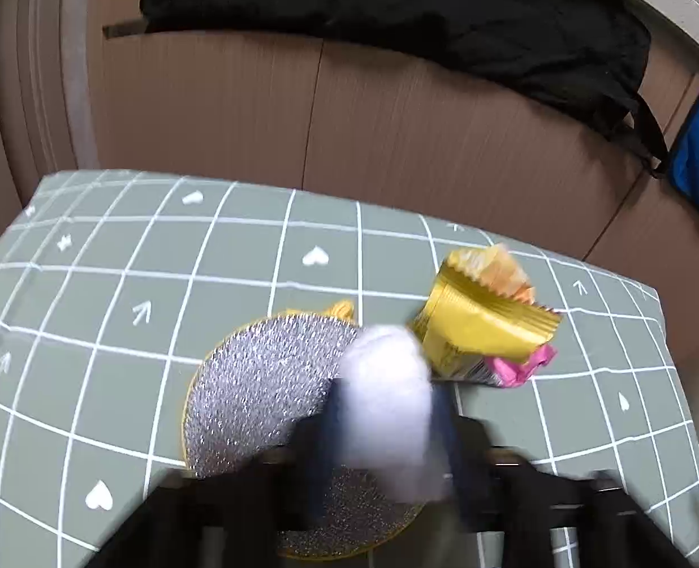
what depth is pixel (440, 485) at
Tell me briefly.
3.7 in or so.
what depth is pixel (638, 260) at
Tell me briefly.
15.6 in or so.
what depth is pixel (173, 159) at
Tell me briefly.
20.8 in or so.
what depth is pixel (334, 280) at
Tell me briefly.
7.6 in or so.
what depth is pixel (538, 80) at
Tell me briefly.
11.8 in or so.
